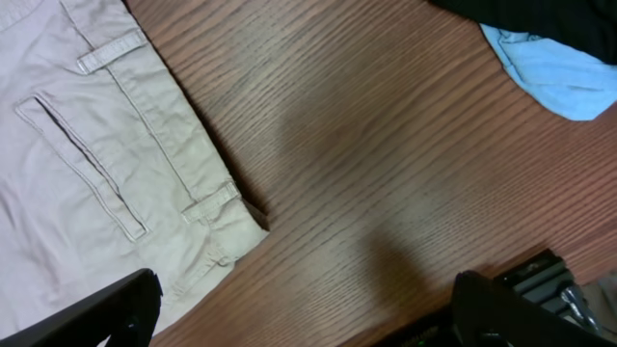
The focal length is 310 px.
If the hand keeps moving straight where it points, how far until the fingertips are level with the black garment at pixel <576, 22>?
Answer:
181 mm.
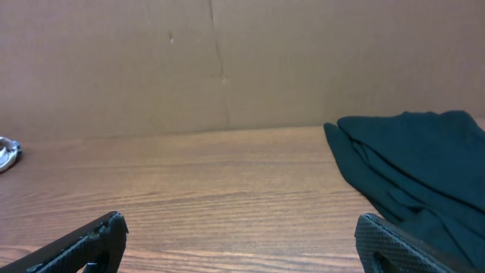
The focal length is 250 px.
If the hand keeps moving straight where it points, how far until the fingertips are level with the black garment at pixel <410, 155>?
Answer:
294 mm.
